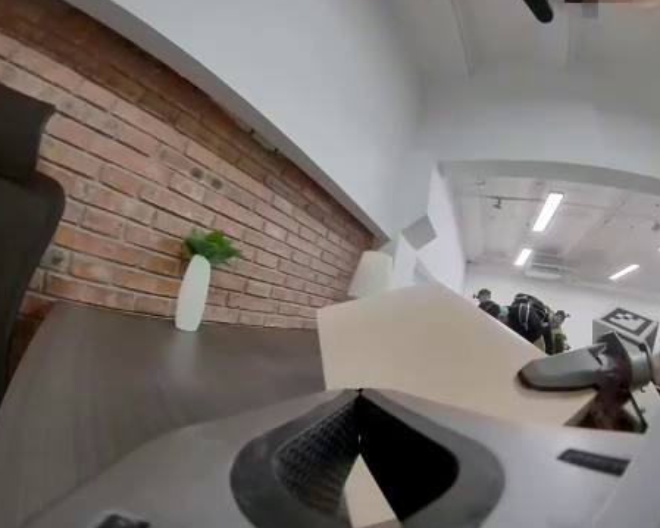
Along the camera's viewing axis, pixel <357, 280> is 76 cm out.
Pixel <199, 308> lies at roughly 58 cm from the camera.
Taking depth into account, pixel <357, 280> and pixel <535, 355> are 61 cm apart.
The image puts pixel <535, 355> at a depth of 16 cm.
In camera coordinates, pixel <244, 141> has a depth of 75 cm.
